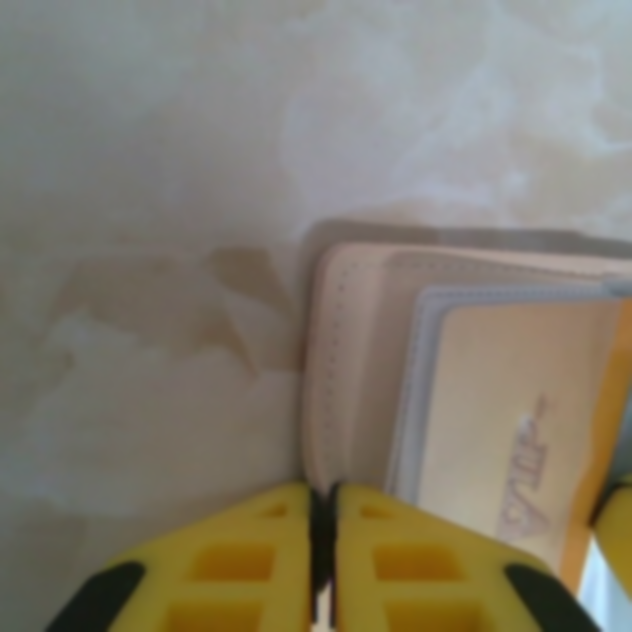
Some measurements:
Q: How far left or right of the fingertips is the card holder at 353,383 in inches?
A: 0.2 inches to the right.
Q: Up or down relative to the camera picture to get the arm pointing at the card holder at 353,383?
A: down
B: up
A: B
